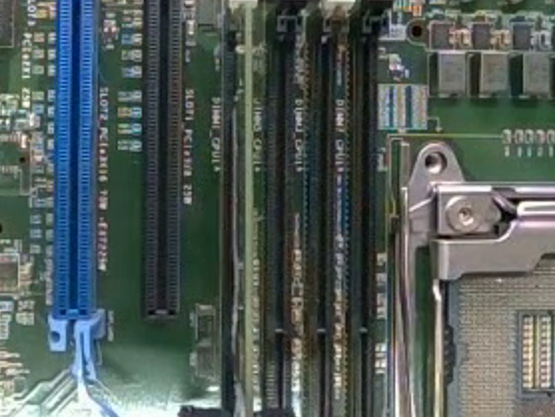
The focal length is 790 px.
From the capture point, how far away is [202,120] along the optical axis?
0.19 meters

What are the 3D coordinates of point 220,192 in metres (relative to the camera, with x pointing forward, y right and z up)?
(0.192, -0.014, 0.004)

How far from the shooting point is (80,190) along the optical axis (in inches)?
7.11

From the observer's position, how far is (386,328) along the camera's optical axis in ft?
0.65

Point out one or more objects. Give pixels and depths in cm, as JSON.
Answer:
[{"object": "empty processor socket", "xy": [546, 346], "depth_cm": 20.3}, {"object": "ram", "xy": [250, 234], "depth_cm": 18.8}]

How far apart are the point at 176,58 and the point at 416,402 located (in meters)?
0.10

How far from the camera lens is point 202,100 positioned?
190 millimetres

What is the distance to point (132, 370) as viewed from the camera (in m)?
0.19

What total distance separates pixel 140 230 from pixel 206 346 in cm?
3.2

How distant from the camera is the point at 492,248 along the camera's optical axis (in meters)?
0.20

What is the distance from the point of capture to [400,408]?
0.20 m

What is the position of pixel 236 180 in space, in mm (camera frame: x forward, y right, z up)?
(190, -10, 7)

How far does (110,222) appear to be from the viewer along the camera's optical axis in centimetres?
18.9

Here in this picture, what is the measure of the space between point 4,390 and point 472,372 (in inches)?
4.47

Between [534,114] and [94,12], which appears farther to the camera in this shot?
[534,114]

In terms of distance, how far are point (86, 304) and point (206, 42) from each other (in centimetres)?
6.9
